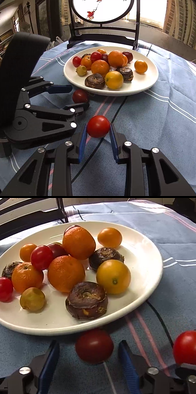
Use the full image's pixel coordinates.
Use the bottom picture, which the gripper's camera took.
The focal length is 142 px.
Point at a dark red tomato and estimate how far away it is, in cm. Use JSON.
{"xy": [94, 346], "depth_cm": 10.8}
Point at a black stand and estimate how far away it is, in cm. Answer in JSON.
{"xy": [9, 226], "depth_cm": 28.0}
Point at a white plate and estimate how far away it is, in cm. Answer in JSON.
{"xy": [150, 276], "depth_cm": 14.5}
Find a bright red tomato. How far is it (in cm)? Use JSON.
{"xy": [190, 347], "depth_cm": 7.8}
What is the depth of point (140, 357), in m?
0.092
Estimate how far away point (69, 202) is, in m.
0.802
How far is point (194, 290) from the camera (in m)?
0.160
